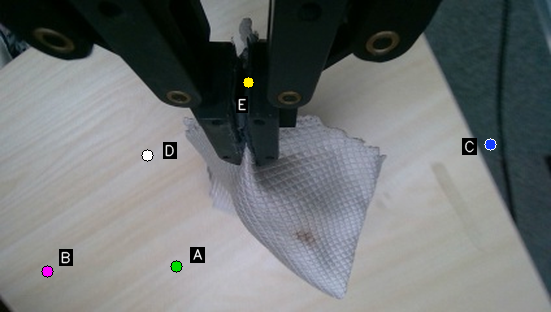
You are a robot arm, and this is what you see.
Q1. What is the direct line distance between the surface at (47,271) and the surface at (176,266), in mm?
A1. Straight line: 109mm.

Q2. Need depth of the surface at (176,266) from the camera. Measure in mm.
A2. Around 232mm.

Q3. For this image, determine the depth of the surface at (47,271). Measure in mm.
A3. Close to 234mm.

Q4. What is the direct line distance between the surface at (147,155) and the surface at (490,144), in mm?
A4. My estimate is 967mm.

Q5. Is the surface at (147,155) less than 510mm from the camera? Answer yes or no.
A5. yes

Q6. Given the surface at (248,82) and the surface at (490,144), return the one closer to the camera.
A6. Should be the surface at (248,82).

